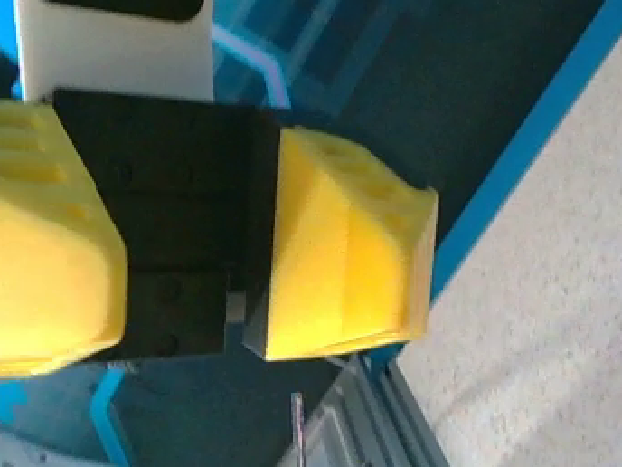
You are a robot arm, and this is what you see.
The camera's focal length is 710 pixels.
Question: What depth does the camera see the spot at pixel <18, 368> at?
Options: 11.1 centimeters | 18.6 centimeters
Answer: 11.1 centimeters

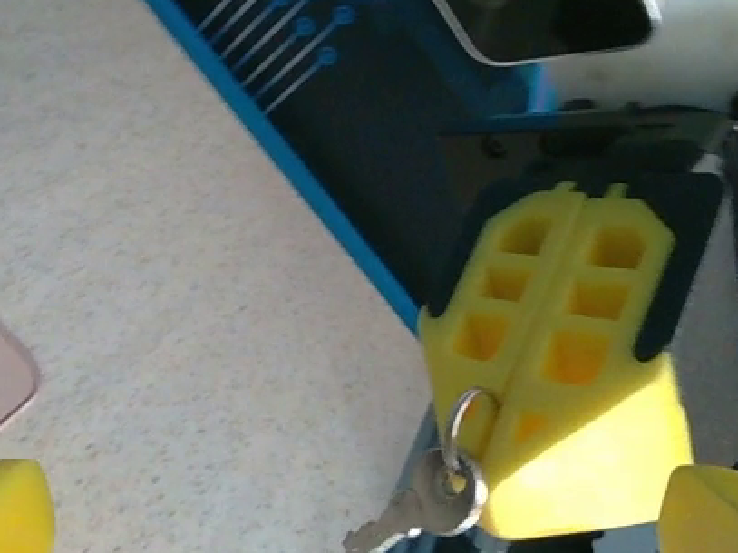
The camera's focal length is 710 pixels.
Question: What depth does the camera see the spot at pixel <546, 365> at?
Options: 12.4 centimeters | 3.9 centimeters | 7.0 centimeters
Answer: 12.4 centimeters

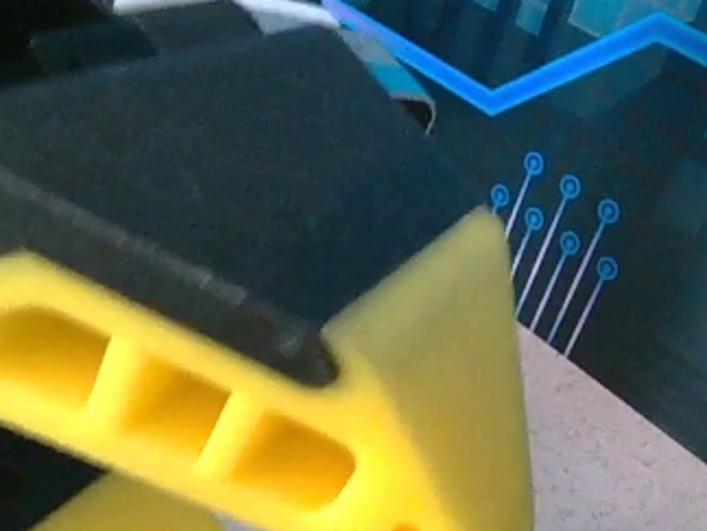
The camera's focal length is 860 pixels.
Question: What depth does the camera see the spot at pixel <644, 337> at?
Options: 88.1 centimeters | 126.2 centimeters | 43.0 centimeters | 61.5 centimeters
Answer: 61.5 centimeters

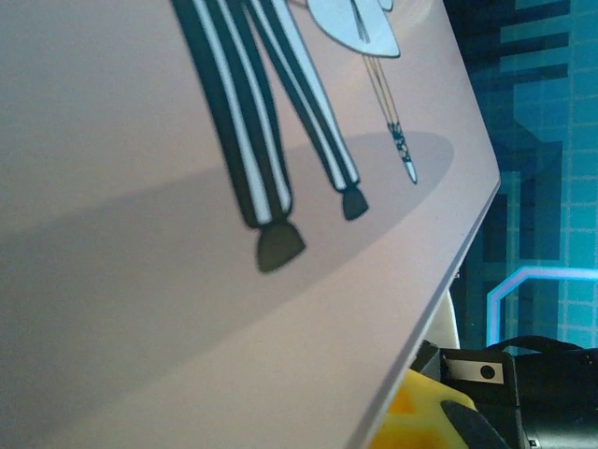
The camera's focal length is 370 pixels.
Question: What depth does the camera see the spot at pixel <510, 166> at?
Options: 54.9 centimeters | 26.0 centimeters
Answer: 54.9 centimeters

